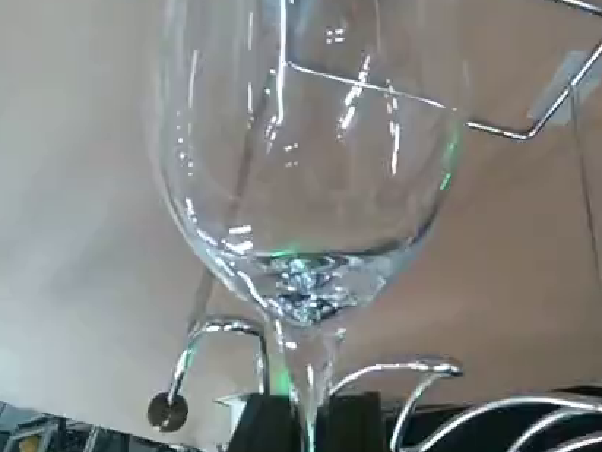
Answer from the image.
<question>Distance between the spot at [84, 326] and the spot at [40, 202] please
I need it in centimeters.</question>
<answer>34.8 centimeters</answer>
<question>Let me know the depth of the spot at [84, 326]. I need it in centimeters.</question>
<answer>90.2 centimeters</answer>
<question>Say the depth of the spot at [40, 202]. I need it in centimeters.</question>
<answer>61.3 centimeters</answer>
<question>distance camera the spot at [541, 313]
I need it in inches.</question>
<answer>25.8 inches</answer>
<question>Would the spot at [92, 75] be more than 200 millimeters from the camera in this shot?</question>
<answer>yes</answer>
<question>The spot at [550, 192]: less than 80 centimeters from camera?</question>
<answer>yes</answer>
